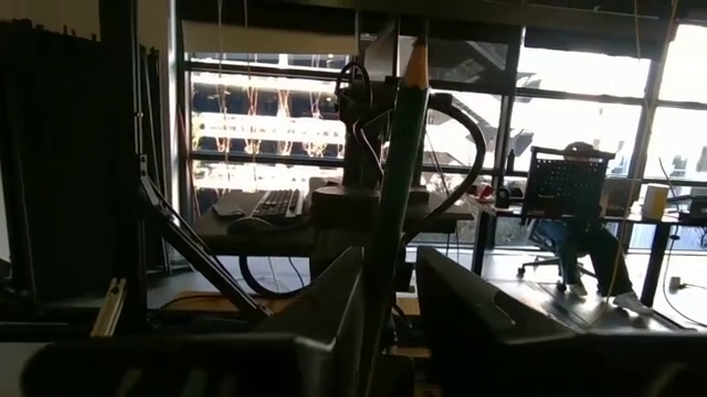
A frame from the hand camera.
<question>Let me know the depth of the point at (584, 24).</question>
<answer>~3.27 m</answer>
<question>what is distance of the point at (125, 259) to the camera</question>
<answer>~0.53 m</answer>
<question>What's the depth to the point at (249, 176)?</question>
<answer>~3.40 m</answer>
<question>What is the Euclidean distance between the point at (189, 303) and the point at (325, 58)?</question>
<answer>~2.90 m</answer>
<question>Check which of the point at (189, 303) and the point at (602, 228) is farther from the camera.</question>
<answer>the point at (602, 228)</answer>
<question>From the camera's point of view, which is nearer: the point at (325, 58) or the point at (42, 75)?</question>
<answer>the point at (42, 75)</answer>
<question>The point at (584, 24) to the point at (42, 75), how far?</question>
<answer>~4.37 m</answer>
